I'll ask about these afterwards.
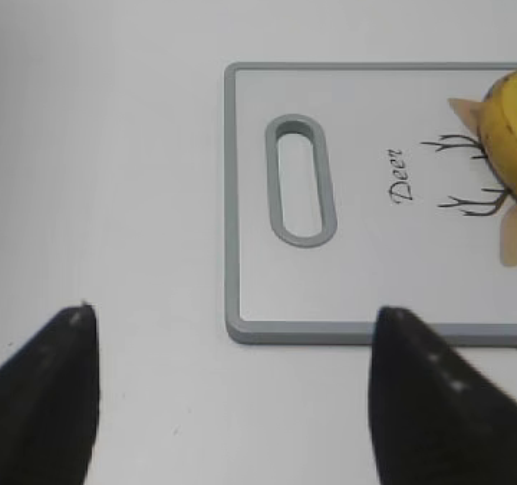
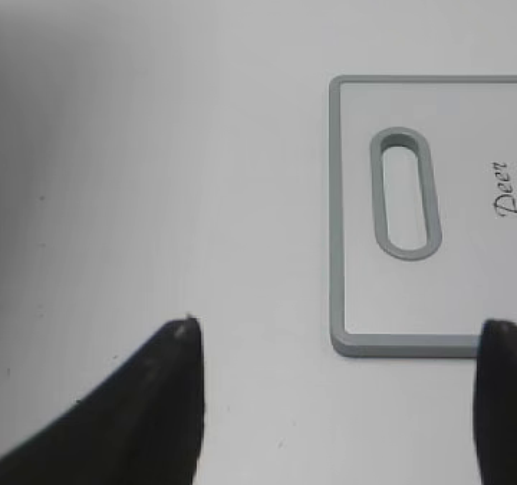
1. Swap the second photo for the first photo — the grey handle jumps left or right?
left
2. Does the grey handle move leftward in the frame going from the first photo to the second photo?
no
